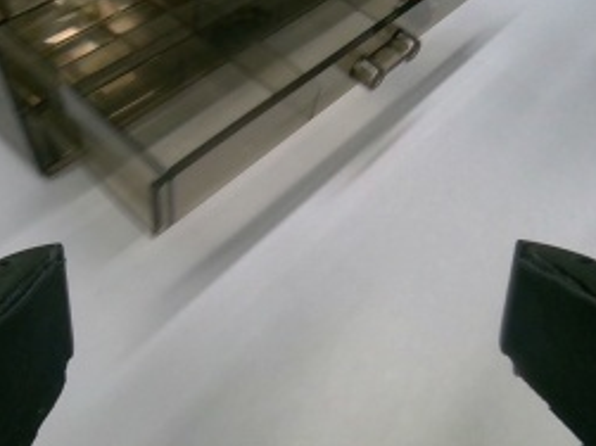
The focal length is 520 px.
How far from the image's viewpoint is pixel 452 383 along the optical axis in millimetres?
186

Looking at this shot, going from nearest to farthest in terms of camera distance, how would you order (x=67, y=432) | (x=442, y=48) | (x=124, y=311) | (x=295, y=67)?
(x=67, y=432) < (x=124, y=311) < (x=295, y=67) < (x=442, y=48)

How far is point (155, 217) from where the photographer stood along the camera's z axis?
0.514ft

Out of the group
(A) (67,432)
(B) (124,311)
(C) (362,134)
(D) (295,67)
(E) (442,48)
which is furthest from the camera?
(E) (442,48)

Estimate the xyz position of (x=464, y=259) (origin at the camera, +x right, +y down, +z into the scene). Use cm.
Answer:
(6.6, 1.5, 21.7)

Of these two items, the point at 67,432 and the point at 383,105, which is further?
the point at 383,105

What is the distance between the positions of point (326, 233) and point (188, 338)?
0.071m

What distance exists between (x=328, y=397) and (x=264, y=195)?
88mm

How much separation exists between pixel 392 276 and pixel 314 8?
176 mm

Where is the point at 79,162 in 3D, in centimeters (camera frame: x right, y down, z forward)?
(-9.6, -2.7, 21.7)

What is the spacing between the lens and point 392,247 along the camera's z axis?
216mm

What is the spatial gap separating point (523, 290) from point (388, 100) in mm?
191

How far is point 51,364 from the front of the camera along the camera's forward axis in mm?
81

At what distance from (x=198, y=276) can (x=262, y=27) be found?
159mm

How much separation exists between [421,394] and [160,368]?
9.0 centimetres

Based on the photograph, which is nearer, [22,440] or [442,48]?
[22,440]

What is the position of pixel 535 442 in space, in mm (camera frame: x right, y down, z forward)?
(77, 73, 178)

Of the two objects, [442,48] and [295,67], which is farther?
[442,48]

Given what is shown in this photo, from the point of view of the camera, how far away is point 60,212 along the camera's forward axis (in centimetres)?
20.2

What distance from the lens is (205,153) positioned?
15.2 centimetres

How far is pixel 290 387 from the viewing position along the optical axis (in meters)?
0.175

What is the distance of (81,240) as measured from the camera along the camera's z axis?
0.643 ft

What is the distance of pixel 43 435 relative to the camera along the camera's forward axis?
0.153 m
